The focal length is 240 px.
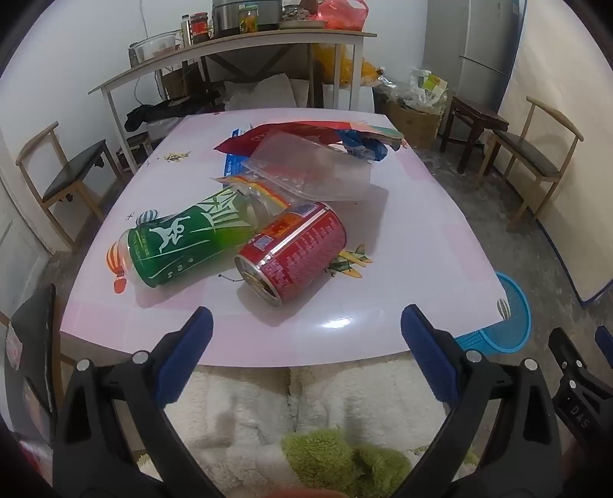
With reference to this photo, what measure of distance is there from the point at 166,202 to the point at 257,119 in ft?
1.116

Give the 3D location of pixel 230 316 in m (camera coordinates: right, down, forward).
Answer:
(-0.071, 0.066, 0.200)

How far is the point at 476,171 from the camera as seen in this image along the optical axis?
1.283 metres

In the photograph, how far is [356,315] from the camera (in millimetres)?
201

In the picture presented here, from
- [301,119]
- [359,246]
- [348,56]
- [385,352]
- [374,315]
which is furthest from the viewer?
[348,56]

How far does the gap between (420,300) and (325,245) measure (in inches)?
4.35

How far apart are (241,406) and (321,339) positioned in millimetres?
104

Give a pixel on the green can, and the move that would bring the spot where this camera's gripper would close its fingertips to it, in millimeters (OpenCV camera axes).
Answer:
[192, 245], offset (-109, -34, 74)

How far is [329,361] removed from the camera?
175 mm

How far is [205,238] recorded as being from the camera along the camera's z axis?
0.688ft

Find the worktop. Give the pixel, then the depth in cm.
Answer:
[402,268], 23.2 cm

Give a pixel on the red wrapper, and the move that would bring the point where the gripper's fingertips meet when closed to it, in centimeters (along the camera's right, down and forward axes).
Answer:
[264,130], offset (-4.4, -15.0, 8.6)

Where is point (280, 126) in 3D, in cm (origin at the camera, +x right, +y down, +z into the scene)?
(-2.7, -11.8, 21.3)

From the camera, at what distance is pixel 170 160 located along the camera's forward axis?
1.334 ft

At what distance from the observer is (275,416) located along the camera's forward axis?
0.194m

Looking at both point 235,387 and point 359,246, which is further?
point 359,246

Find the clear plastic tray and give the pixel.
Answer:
(310,172)

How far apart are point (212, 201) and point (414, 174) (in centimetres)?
31.5

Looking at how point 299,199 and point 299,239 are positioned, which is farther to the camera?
point 299,199

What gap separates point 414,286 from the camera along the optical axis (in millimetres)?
218

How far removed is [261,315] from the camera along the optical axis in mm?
202

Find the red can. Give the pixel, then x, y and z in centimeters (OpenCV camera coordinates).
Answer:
[292, 256], at (-1.2, 0.9, 17.8)
